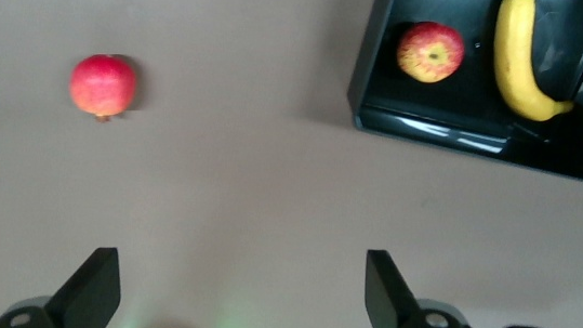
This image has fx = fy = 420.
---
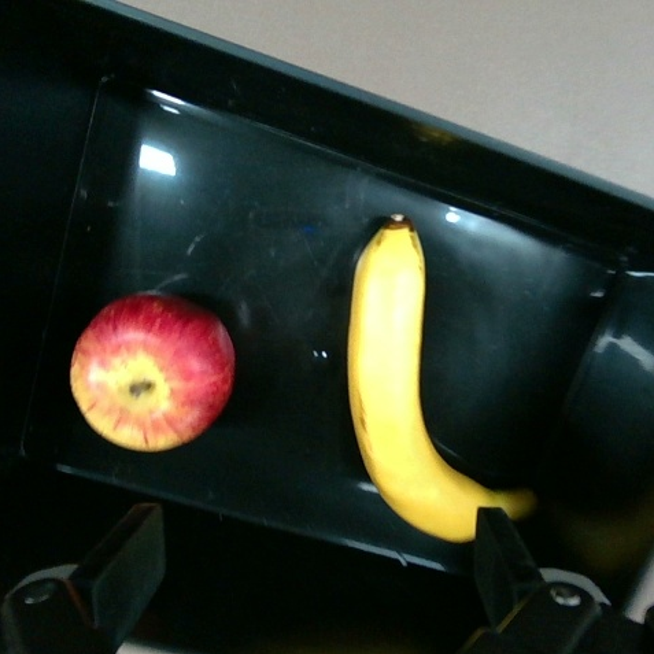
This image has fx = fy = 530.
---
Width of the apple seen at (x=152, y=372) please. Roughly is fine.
3 inches.

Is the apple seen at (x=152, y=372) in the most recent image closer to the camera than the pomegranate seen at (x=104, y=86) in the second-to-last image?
Yes.

